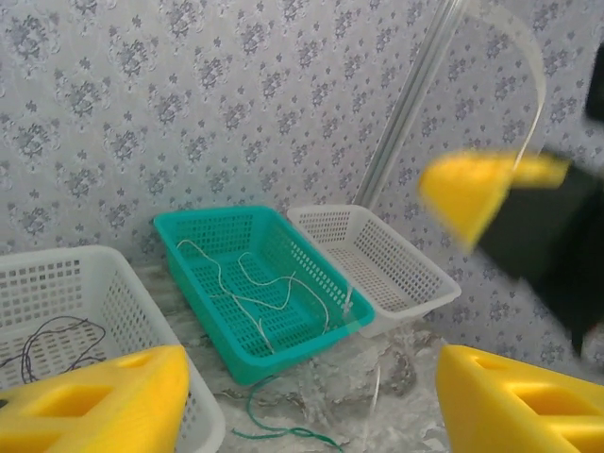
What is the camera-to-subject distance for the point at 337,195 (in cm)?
94.5

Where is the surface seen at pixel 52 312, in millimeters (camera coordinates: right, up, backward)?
(-358, -121, -516)

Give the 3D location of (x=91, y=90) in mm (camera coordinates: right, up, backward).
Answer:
(-292, 186, -497)

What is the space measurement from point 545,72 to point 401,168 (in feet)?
1.15

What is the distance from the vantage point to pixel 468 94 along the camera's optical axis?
2.555 ft

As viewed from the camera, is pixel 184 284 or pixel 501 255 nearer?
pixel 501 255

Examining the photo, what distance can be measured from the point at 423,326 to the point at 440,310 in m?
0.09

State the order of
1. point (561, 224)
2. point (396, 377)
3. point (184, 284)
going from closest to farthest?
1. point (561, 224)
2. point (184, 284)
3. point (396, 377)

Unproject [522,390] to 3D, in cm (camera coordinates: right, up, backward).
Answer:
(4.1, -3.1, -6.9)

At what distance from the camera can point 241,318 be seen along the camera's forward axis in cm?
64.6

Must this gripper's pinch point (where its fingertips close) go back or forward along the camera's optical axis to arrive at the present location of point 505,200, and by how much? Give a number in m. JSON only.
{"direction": "forward", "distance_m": 0.069}

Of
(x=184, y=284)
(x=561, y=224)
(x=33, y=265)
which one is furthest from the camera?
(x=184, y=284)

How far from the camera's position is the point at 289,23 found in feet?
1.99

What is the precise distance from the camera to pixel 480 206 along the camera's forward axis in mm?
166

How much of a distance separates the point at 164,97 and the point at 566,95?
683mm

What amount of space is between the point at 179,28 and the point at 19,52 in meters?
0.20

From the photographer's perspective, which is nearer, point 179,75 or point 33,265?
point 33,265

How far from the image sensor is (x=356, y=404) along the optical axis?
578mm

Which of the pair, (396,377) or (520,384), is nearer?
(520,384)

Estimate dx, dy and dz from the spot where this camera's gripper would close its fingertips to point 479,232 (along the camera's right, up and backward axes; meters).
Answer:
(0.079, 0.032, -0.077)

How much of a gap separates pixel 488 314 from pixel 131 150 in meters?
0.76

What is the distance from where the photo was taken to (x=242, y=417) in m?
0.50

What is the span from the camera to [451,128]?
32.07 inches

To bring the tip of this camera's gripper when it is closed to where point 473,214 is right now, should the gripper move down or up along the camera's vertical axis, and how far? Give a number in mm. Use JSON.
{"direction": "up", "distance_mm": 41}

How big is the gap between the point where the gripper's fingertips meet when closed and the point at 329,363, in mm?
575

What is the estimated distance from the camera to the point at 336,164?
34.44 inches

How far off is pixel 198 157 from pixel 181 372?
0.60 metres
